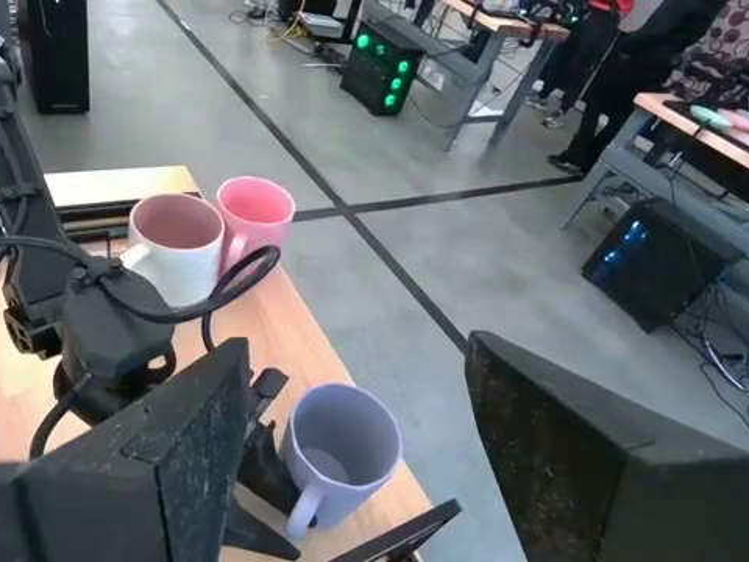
In a left-right mirrored copy of the photo, which side of the handle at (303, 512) is the mug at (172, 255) on, left or right?
Right.
If the camera were pointing due north, would the mug be west or east of the handle?
West.
